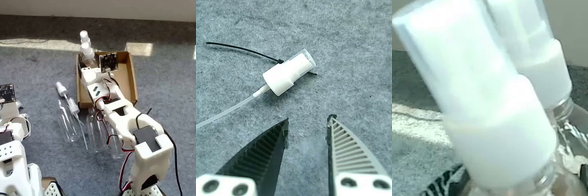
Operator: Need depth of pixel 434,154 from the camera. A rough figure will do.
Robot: Around 28 cm.
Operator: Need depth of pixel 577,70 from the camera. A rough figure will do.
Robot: Around 34 cm.
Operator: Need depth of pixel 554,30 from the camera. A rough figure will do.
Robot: Around 34 cm.
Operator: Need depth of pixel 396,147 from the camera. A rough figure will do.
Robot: Around 29 cm.
